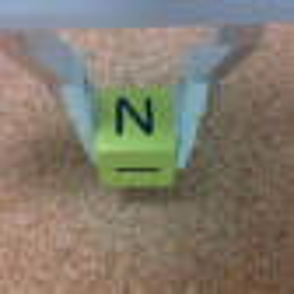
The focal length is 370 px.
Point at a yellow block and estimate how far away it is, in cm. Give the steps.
Location: (134, 141)
Edge pixels: (96, 136), (173, 136)
Apparent size = 173 - 96 = 77 px
True size ≈ 3.3 cm
Depth = focal length * true size / apparent size = 370 * 3.3 / 77 = 15.9 cm
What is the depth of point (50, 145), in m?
0.221
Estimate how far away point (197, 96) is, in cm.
14.4
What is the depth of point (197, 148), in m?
0.218
